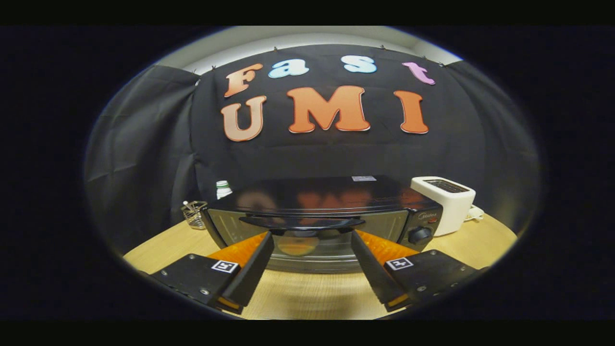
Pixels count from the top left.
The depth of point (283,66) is 0.569 m.
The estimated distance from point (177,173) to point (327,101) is 0.996 m.
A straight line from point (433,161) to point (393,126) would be 0.289 m long.
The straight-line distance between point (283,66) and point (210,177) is 0.858 m.
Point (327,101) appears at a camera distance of 0.607 m.
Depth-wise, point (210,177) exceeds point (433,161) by 0.264 m.
